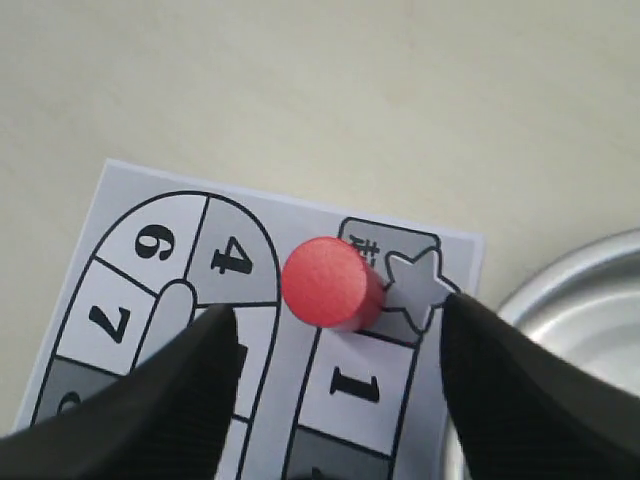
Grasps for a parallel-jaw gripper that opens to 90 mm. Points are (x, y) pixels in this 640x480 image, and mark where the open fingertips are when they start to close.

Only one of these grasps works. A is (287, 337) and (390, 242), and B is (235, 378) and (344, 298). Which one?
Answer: A

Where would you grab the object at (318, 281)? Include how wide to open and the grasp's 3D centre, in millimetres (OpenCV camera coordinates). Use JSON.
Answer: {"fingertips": [[303, 347], [371, 233]], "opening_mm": 56, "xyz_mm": [8, 30, 212]}

